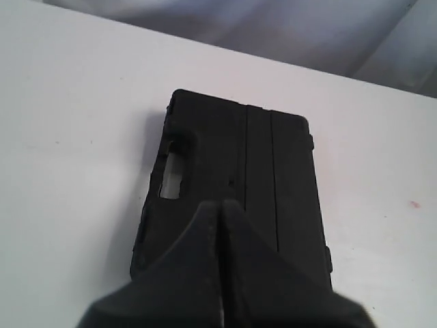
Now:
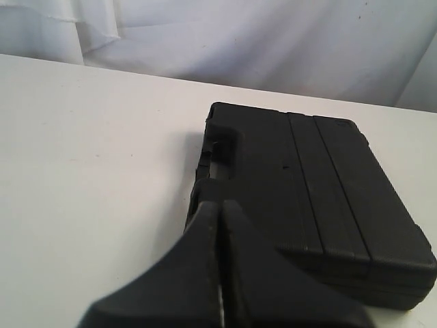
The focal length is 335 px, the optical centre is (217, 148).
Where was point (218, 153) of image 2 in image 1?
[175, 151]
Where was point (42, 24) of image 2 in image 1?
out of view
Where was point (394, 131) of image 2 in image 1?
[349, 113]
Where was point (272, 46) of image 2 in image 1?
out of view
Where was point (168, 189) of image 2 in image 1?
[125, 186]
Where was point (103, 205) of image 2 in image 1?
[63, 204]
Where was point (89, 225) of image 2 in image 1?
[49, 228]
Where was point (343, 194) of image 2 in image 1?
[275, 219]
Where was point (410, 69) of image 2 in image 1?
[388, 29]
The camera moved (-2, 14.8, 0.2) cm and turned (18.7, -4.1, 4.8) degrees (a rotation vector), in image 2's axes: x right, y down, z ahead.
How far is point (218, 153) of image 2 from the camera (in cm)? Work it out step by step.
Match in image 1: (175, 151)
Lens distortion: small
Corrected for the turn = (175, 151) rotated by (-18.7, 4.1, -4.8) degrees = (203, 267)
Parallax in y = 267 − 153 = 114 px
Pixels from centre = 267 − 148 = 119 px
Depth = (focal length × move down − pixels from centre × move ahead) / parallax = (335 × 14.8 − 119 × 0.2) / 114 = (4958 − 23.8) / 114 = 4934.2 / 114 = 43.3 cm
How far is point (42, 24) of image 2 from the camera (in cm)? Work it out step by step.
Match in image 1: out of view, so can't triangulate
Depth ≈ 74.3 cm
